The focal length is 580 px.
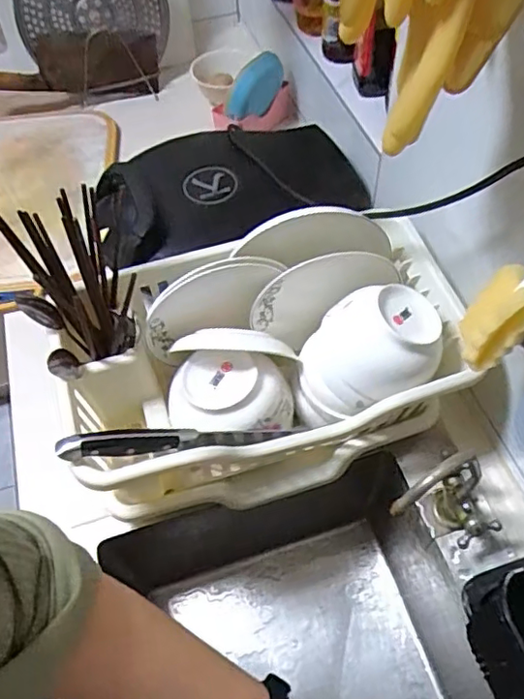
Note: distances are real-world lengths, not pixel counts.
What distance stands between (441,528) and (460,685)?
0.211 meters

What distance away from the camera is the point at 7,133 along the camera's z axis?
1050 mm

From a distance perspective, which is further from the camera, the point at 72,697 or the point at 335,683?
the point at 335,683

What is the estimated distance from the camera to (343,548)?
815 mm

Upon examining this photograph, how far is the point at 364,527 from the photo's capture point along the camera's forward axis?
818 mm

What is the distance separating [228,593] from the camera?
78.9 centimetres

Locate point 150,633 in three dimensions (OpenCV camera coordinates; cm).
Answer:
(-7.2, 18.3, 37.2)

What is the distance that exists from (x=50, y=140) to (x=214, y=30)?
1.572 ft

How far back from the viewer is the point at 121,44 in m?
1.169

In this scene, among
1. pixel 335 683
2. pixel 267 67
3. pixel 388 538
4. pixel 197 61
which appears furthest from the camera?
pixel 197 61

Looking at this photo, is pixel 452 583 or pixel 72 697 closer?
pixel 72 697

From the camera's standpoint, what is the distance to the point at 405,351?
0.546 meters

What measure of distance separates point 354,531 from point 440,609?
162 millimetres

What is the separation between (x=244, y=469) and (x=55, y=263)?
0.299 metres

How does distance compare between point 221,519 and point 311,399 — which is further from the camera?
point 221,519

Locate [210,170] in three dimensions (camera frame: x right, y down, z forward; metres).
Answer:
(-0.074, -0.257, 0.844)

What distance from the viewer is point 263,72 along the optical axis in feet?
3.186

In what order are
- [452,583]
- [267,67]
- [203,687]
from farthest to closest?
[267,67]
[452,583]
[203,687]

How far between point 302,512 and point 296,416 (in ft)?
0.696

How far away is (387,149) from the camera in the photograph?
16.03 inches

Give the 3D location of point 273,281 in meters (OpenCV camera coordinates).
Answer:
(0.012, -0.073, 0.624)

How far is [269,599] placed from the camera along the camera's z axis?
0.787m

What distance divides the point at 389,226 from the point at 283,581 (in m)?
0.495
